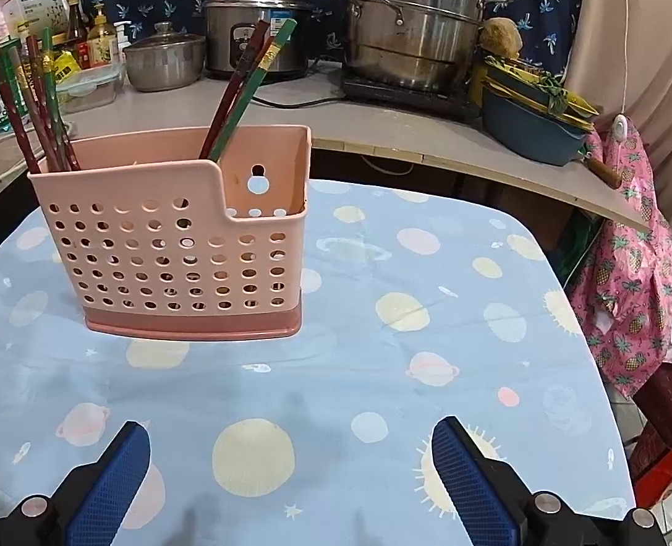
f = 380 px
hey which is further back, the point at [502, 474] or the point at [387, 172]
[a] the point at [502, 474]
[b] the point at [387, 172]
[b]
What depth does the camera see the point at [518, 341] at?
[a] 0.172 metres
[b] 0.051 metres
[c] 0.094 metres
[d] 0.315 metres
[d]
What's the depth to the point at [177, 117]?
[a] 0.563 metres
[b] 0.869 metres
[a]
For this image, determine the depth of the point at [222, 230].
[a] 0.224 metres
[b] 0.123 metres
[a]
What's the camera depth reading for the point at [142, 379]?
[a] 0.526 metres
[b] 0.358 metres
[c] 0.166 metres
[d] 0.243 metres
[d]
